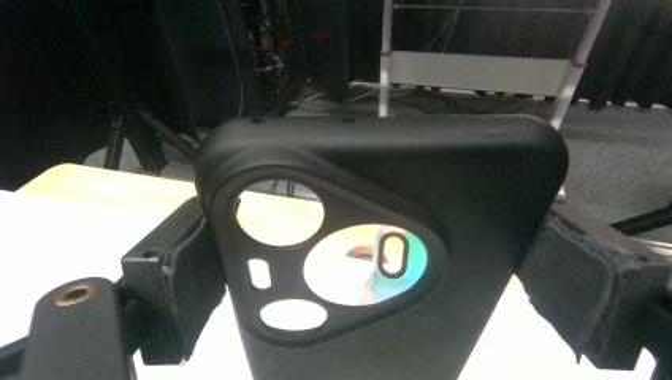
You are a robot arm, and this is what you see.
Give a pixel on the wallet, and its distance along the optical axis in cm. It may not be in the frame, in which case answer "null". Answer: null
Can you estimate how far the spot at pixel [636, 276] is from the case located at [442, 206]? Reply in plain English. It may not be in the frame, in which case answer "null". Answer: distance from the case located at [442, 206] to the spot at pixel [636, 276] is roughly 3.6 cm
